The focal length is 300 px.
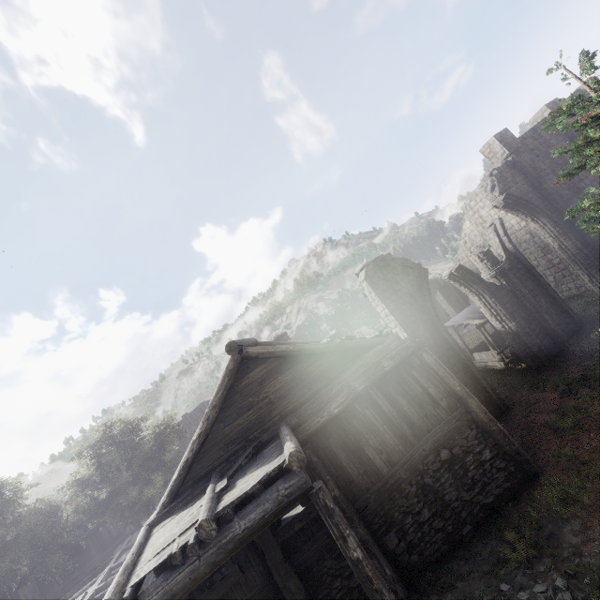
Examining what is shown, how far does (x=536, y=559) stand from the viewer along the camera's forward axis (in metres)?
6.47

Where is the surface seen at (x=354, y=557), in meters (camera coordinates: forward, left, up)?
(6.07, -1.11, -5.20)

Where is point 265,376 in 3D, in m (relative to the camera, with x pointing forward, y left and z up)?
(9.16, 1.04, -2.33)

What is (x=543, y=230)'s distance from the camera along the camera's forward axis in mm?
17734

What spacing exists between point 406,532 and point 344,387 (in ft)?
13.3

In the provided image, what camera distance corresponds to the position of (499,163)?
19641 mm

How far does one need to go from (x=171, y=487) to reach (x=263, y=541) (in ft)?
9.58

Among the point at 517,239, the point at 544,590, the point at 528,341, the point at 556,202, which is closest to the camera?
the point at 544,590

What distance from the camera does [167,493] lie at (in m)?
8.35

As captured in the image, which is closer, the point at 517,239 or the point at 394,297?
the point at 394,297

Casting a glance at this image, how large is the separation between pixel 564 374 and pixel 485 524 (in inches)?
312

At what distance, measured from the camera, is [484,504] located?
27.2ft

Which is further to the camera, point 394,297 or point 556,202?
point 556,202

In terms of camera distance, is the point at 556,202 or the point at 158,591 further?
the point at 556,202

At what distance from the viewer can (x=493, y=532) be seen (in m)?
7.64

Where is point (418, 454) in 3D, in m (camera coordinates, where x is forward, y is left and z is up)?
(8.66, -3.42, -4.45)

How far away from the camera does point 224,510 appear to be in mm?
6523

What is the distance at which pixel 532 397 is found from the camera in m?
12.1

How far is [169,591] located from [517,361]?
17.9 metres

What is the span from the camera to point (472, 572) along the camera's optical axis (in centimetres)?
709

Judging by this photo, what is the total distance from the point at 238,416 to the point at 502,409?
10782 millimetres

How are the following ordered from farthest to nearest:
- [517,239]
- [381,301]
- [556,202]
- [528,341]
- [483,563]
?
1. [517,239]
2. [556,202]
3. [528,341]
4. [381,301]
5. [483,563]

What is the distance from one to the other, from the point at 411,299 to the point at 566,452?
7071 mm
